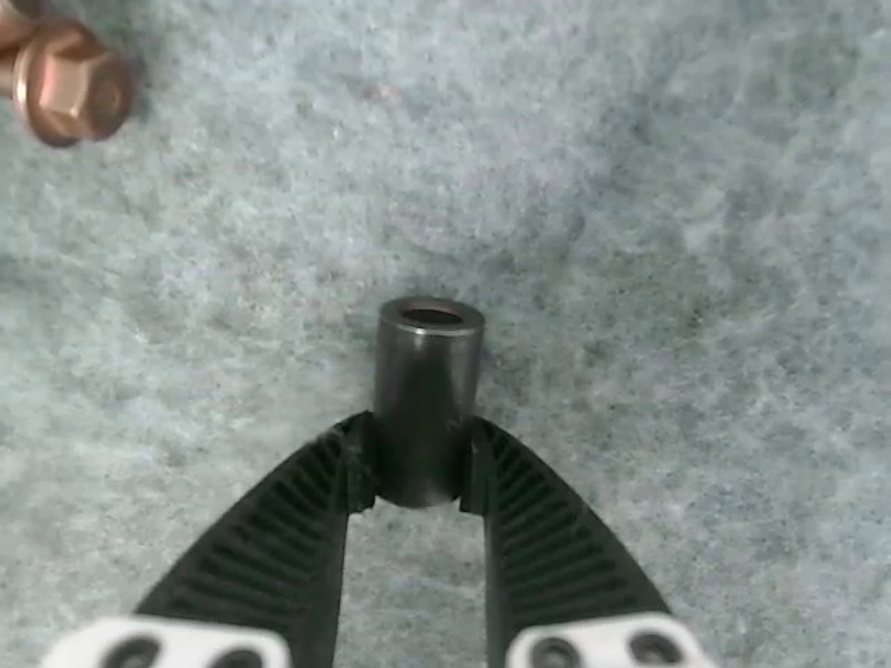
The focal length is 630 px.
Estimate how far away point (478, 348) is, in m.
0.110
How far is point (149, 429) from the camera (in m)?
0.126
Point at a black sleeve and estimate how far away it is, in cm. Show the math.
Location: (425, 390)
Edge pixels: (419, 507), (432, 296)
Size in pixels = sqrt((432 - 419)^2 + (507 - 296)^2) = 211 px
Physical size: about 3.9 cm
Depth = focal length * physical size / size in pixels = 630 * 3.9 / 211 = 11.6 cm
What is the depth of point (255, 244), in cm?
12.0
